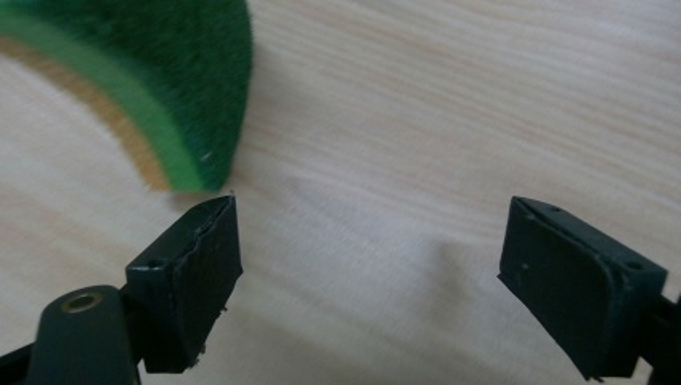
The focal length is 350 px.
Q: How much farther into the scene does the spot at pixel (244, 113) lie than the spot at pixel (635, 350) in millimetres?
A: Roughly 77mm.
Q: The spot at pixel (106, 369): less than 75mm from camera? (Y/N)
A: Y
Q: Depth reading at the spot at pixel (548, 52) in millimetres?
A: 153mm or so.
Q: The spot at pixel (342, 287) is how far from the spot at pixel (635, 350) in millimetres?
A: The distance is about 78mm.
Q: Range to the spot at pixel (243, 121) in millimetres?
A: Looks like 140mm.
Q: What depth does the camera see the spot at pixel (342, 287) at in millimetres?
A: Around 121mm.
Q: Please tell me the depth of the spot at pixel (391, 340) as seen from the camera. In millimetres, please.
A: It's 116mm away.
